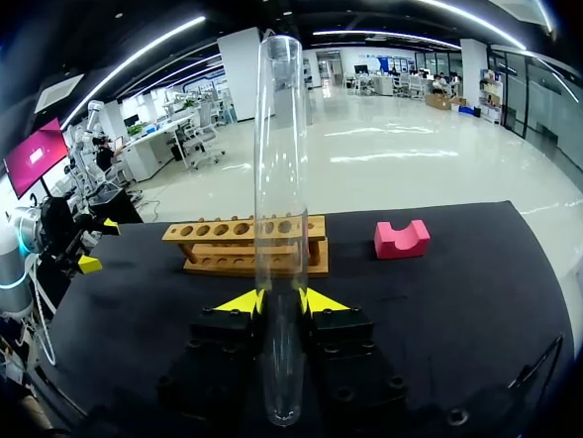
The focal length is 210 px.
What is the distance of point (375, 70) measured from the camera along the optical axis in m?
4.864

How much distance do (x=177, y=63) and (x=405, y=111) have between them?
237.10 inches

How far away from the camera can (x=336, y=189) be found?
190.5 centimetres

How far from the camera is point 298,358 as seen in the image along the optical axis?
8.2 centimetres

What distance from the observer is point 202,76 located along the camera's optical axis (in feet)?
15.120

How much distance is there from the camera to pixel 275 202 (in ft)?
0.304

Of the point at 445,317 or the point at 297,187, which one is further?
the point at 445,317

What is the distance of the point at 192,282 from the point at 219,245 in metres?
0.081

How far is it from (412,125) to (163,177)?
169.00 inches

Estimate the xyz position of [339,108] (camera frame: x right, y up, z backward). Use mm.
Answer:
(1050, 2415, -4057)

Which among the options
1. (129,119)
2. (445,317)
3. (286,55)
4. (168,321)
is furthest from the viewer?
(129,119)

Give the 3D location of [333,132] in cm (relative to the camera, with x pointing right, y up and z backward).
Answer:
(65.7, 135.9, -305.3)

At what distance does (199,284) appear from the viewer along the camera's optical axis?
11.90 inches

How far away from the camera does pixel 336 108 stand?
13.442 feet

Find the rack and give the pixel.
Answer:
(246, 245)

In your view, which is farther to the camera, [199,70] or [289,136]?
[199,70]

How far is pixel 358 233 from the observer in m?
0.338

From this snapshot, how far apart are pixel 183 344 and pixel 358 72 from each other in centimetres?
689.0

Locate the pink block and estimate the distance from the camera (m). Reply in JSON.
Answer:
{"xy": [400, 239], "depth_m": 0.282}
